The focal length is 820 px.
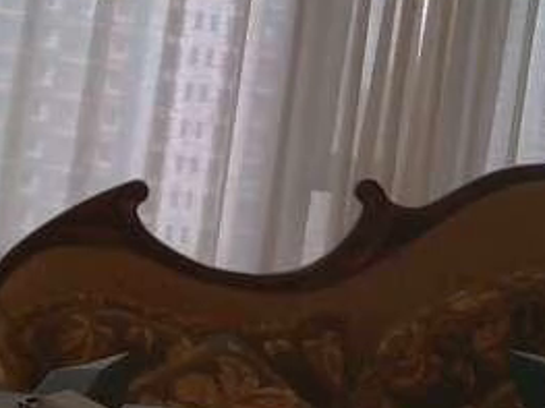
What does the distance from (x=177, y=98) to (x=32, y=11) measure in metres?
0.487

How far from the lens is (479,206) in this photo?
198.5 cm

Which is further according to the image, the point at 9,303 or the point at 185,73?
the point at 185,73

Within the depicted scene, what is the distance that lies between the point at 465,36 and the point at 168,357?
4.962 ft

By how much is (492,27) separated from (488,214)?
0.881m

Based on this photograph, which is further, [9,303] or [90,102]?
[90,102]

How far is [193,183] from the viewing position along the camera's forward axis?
2.483 meters

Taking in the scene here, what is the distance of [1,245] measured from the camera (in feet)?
7.894

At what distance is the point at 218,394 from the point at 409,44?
4.720 ft

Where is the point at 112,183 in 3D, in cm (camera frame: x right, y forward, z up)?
(-47.2, 242.5, 6.3)

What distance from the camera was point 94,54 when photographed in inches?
94.48

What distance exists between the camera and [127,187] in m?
1.876

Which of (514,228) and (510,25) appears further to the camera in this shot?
(510,25)

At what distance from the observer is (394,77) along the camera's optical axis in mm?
2554

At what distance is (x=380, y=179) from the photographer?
2.557 meters

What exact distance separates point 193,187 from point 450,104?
85.9 centimetres

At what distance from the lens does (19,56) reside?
2369 mm

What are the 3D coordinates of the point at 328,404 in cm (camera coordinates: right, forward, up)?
(11.5, 169.0, -41.3)

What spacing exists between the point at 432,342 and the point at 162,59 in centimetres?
121.2

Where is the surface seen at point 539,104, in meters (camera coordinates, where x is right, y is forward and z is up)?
(0.873, 2.645, 0.326)

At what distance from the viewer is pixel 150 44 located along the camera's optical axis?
242.1 centimetres
